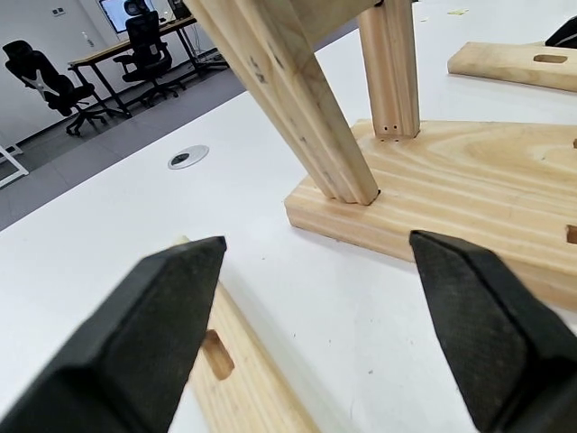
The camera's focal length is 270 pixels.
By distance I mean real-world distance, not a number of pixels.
- Tell me how far it is between pixel (x=140, y=158) and pixel (x=392, y=174). Tell me briefly.
- The 3D distance between pixel (x=140, y=158) and pixel (x=392, y=174) comes to 39.6 centimeters.
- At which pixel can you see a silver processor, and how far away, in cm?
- No silver processor in view, so I can't say.
